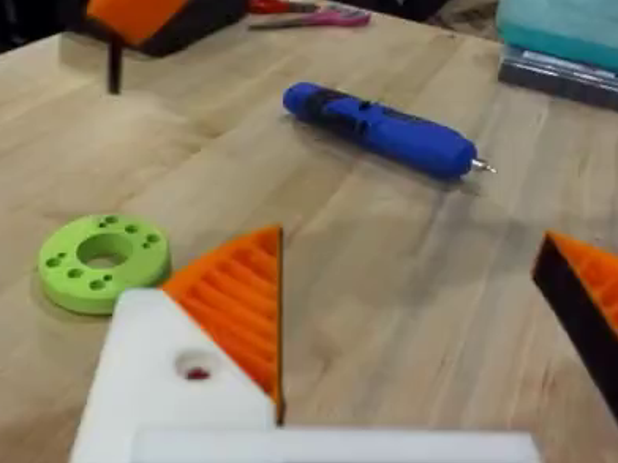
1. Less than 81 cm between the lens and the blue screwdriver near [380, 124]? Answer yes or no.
Yes.
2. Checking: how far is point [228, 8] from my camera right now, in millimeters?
Approximately 814 mm.
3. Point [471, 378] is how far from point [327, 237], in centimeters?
Around 15.7 cm, point to point.
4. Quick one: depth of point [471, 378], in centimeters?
Around 37.3 cm.
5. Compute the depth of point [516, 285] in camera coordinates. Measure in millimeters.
Point [516, 285] sits about 453 mm away.
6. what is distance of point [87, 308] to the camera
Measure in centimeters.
Roughly 36.1 cm from the viewpoint.
